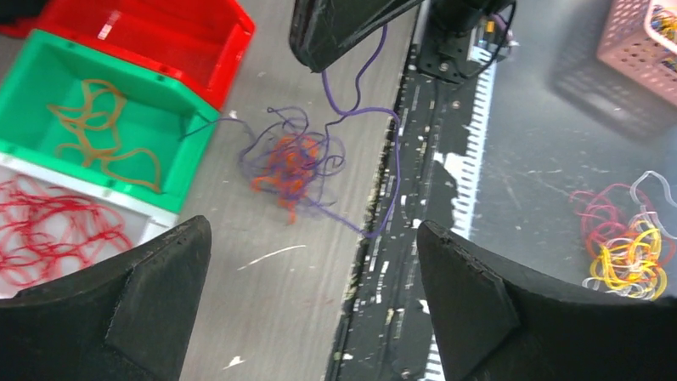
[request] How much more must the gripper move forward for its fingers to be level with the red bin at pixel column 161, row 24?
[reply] 0.354 meters
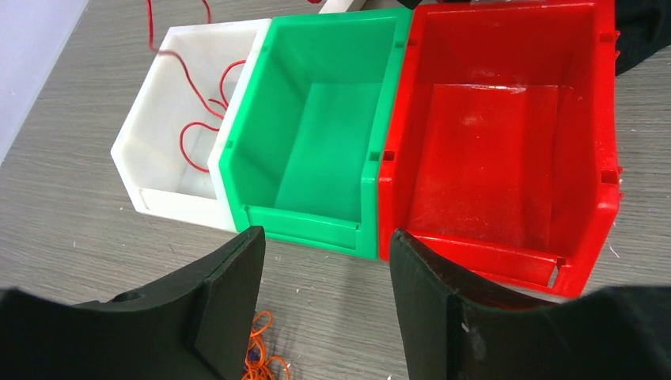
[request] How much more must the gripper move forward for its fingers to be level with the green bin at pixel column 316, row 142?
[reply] 0.163 meters
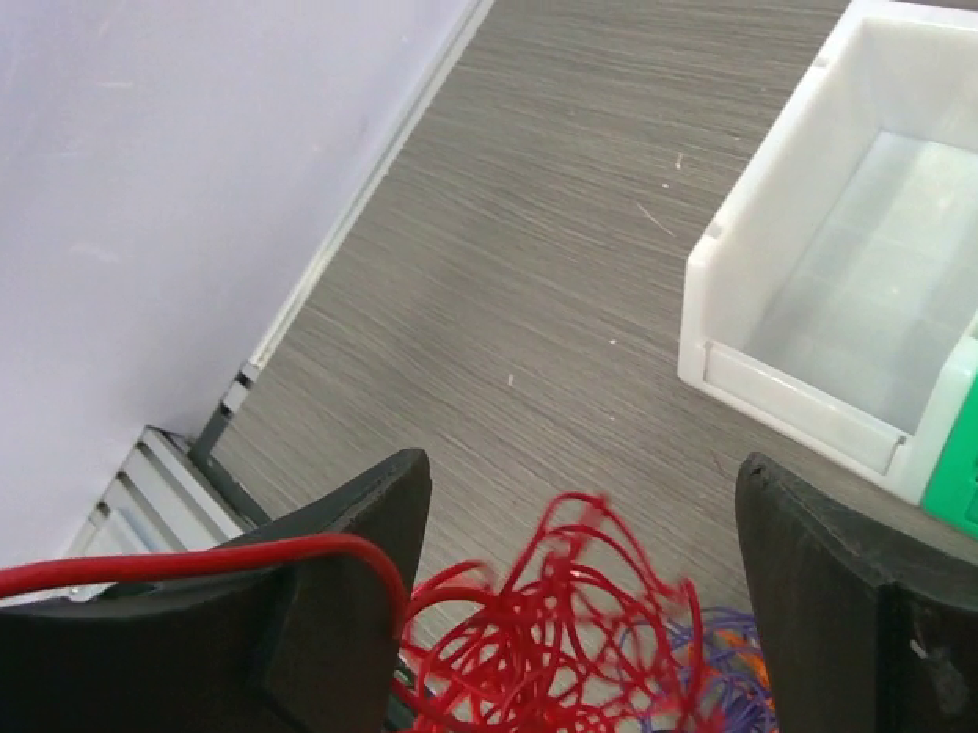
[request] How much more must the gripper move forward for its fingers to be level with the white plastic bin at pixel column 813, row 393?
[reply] 0.096 meters
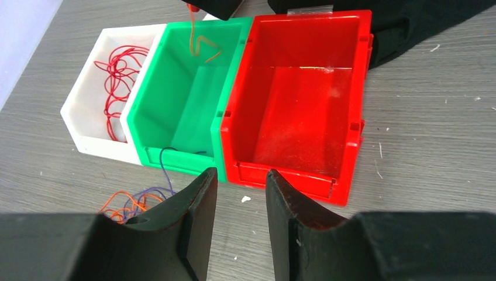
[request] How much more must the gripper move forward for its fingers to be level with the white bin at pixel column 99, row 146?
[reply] 0.132 meters
